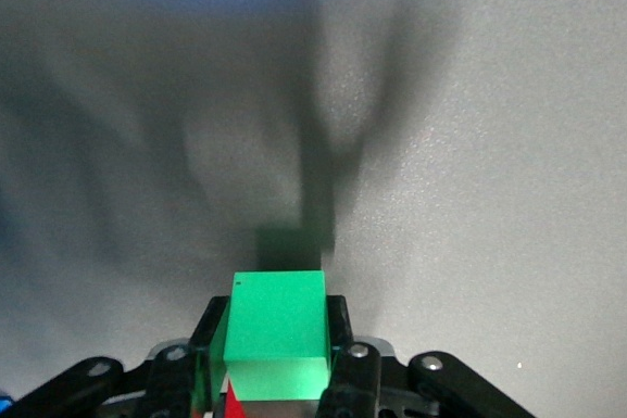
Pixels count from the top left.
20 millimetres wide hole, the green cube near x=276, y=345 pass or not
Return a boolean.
false
